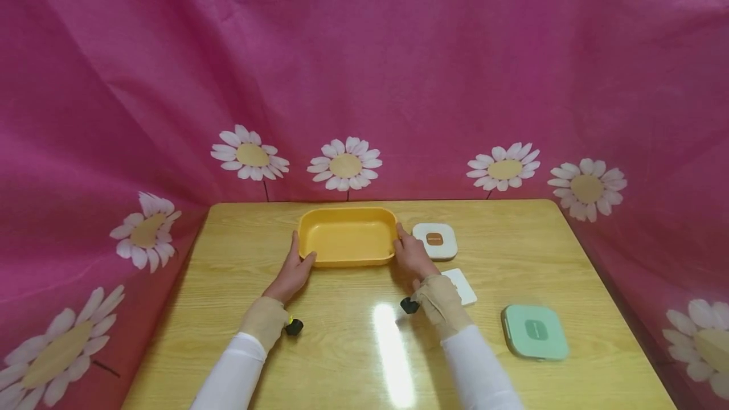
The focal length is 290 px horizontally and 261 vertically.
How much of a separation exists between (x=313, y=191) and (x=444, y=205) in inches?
14.80

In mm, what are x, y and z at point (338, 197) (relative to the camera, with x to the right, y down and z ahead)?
(-60, -24, 799)

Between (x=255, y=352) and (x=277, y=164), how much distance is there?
426 millimetres

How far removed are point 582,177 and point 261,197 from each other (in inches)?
32.90

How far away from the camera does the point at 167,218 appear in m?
0.540

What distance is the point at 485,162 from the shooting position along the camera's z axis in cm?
70.7

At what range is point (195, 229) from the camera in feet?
2.408

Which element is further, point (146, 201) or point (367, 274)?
point (367, 274)

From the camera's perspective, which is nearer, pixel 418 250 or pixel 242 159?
pixel 418 250

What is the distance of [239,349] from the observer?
44.9cm

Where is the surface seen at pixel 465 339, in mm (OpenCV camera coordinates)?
(165, 231, 445)

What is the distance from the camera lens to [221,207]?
0.802 metres

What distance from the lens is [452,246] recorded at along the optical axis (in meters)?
0.702

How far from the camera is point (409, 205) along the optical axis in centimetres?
82.0

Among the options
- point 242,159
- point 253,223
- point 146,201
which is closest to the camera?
point 146,201

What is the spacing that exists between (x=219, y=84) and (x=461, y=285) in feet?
2.149

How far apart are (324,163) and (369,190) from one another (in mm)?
162

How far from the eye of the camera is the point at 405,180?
0.767 meters

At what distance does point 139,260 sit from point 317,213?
37.3cm

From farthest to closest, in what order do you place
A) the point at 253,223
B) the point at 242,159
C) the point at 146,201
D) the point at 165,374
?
the point at 253,223 > the point at 242,159 > the point at 165,374 > the point at 146,201

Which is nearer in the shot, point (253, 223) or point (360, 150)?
point (360, 150)

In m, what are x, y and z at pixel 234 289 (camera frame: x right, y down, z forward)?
(-0.288, 0.213, 0.653)

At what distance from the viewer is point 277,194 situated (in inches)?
31.43
